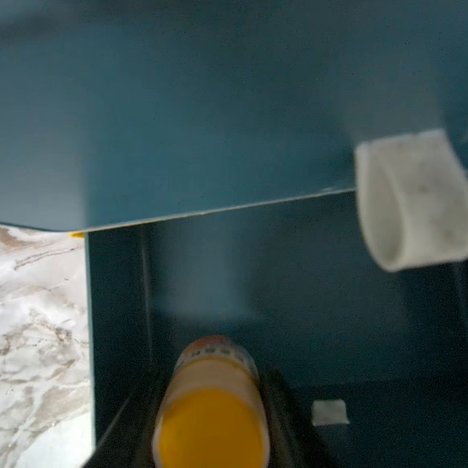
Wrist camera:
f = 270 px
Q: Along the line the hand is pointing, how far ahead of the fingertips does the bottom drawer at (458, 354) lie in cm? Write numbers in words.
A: four centimetres
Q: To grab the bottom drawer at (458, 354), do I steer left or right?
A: right
